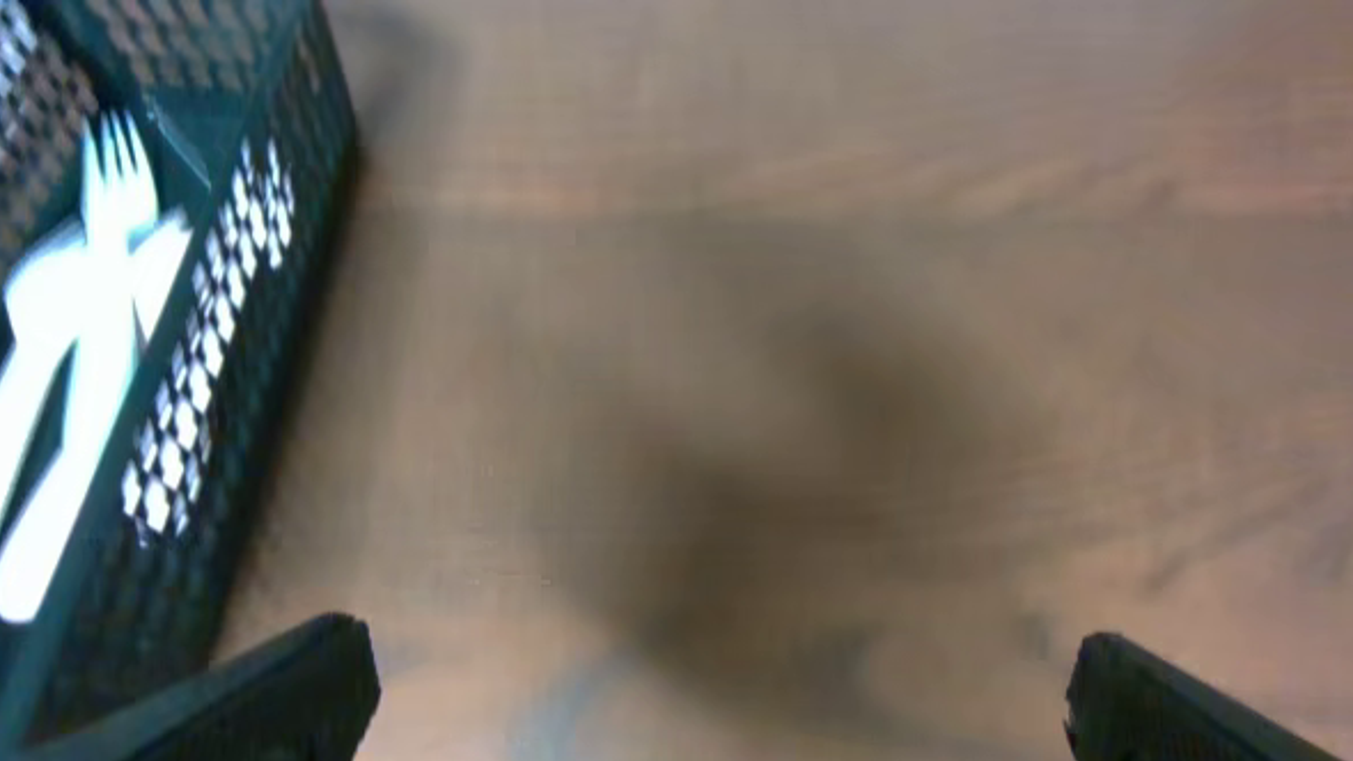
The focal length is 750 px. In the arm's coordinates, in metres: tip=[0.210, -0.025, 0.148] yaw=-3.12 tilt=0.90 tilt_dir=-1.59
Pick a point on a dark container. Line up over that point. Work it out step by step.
Dark container: at (221, 67)
Where the gripper would land: (688, 743)
Gap right in the image ≈ -0.206 m
Gap up in the image ≈ 0.259 m
Image right, in the arm's axes = (cos(yaw), sin(yaw)) = (cos(-3.12), sin(-3.12)) = (-1.000, -0.022)
Image up, in the arm's axes = (-sin(yaw), cos(yaw)) = (0.022, -1.000)
Move = gap right · image right + gap up · image up = -0.206 · (-1.000, -0.022) + 0.259 · (0.022, -1.000) = (0.212, -0.254) m
Target = tip + move = (0.210, -0.025) + (0.212, -0.254) = (0.422, -0.279) m
Distance to move = √(0.212² + (-0.254)²) = 0.331 m
Lined up already (within 0.02 m)? 0.331 ≥ 0.02, so no
